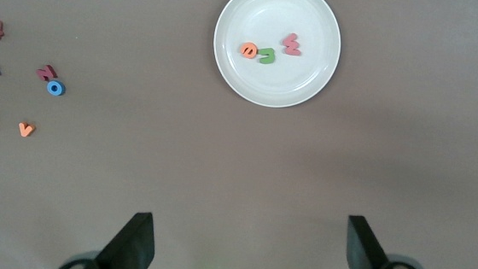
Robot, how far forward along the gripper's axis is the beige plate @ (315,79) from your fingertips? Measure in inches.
Looking down the gripper's axis, the fingertips are behind the beige plate @ (315,79) by 15.1 inches.
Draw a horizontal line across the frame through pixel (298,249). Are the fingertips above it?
Yes.
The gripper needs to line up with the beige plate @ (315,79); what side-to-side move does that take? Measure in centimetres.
The TCP must translate sideways to align with the beige plate @ (315,79), by 8.0 centimetres right.
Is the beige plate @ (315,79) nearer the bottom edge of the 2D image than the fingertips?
No.
